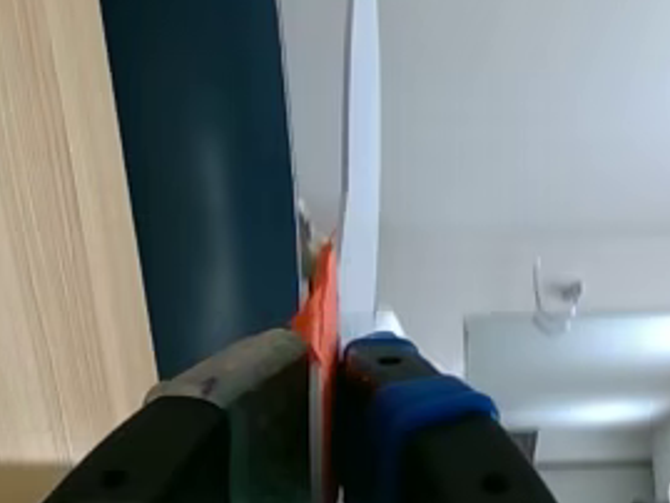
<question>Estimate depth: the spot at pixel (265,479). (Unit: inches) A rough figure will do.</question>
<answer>About 4 inches.</answer>
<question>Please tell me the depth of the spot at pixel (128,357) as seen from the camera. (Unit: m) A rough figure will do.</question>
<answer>About 0.53 metres.</answer>
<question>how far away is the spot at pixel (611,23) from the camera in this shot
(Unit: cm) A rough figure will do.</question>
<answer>About 168 centimetres.</answer>
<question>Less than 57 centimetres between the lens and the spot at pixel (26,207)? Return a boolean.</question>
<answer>True</answer>
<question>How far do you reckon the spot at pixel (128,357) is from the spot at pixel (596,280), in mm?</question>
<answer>About 2239 millimetres.</answer>
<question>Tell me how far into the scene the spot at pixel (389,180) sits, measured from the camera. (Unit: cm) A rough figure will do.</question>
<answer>About 234 centimetres.</answer>
